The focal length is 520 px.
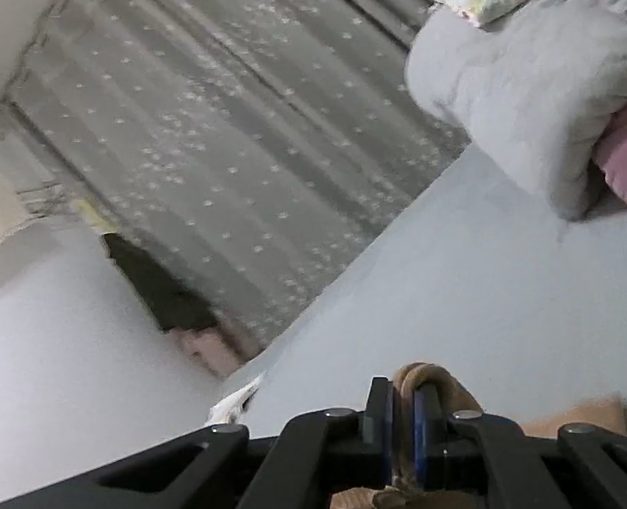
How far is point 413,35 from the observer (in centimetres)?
222.2

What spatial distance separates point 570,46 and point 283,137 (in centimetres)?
216.1

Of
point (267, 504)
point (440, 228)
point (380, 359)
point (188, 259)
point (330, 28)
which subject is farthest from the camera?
point (188, 259)

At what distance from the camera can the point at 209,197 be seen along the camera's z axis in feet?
9.028

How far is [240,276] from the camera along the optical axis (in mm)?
2867

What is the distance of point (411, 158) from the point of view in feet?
7.922

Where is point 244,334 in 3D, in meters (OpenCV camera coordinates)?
(-0.394, 0.444, 2.895)

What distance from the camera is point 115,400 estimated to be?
93.54 inches

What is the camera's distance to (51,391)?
2.176 m

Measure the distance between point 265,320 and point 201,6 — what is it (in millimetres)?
1740

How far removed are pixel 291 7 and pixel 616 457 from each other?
2.537m

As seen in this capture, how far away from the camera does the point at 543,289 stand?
0.530 metres

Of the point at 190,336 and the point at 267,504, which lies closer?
the point at 267,504

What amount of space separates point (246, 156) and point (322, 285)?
78.9cm

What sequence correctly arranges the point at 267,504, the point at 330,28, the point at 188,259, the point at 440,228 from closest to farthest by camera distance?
the point at 267,504 < the point at 440,228 < the point at 330,28 < the point at 188,259

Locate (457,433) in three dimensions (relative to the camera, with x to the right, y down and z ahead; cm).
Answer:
(2.9, 3.7, 9.8)

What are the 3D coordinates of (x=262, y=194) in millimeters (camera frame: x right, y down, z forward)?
(-265, -306, 2667)

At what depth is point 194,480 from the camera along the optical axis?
7.4 centimetres

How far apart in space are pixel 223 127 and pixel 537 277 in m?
2.258

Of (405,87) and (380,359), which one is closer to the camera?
(380,359)

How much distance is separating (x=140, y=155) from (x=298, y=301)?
1.215m

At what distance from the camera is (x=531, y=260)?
605 mm

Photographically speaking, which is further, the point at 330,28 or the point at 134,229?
the point at 134,229
